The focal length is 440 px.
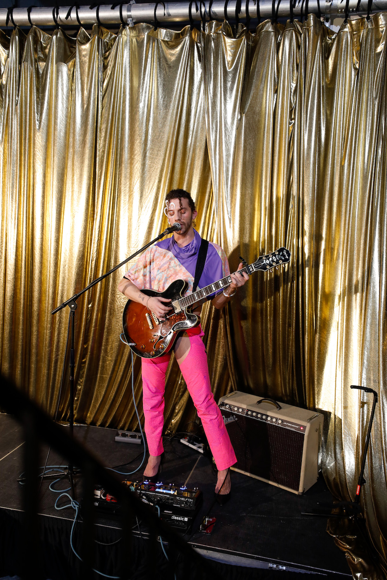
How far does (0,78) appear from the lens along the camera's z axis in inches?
144

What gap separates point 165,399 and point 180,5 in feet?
9.44

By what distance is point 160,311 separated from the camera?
251cm

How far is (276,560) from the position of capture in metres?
2.11

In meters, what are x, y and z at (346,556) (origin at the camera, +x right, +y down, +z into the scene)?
(0.74, 1.29, 2.15)

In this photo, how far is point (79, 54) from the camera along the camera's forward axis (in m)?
3.44

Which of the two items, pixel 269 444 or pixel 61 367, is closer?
pixel 269 444

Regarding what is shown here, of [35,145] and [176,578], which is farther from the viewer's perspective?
[35,145]

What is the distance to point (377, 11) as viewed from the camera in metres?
2.79

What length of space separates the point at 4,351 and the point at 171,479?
1.84 metres

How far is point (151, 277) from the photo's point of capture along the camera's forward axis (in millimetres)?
2721

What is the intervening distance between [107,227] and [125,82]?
110 centimetres

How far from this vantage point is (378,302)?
2.68 m

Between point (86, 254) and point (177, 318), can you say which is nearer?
point (177, 318)

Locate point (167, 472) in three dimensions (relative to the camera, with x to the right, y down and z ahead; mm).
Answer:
(-165, 1174, 2854)

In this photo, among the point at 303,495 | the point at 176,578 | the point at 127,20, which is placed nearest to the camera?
the point at 176,578

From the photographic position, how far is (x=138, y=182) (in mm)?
3412

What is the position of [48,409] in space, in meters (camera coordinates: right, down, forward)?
(-1.19, 0.99, 3.67)

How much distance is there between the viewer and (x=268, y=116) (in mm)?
2990

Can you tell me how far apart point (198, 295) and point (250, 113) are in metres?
1.40

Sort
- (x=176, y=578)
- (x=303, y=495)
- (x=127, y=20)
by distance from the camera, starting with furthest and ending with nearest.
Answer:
(x=127, y=20), (x=303, y=495), (x=176, y=578)

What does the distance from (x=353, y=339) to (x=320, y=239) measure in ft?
2.24

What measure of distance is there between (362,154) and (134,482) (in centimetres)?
239
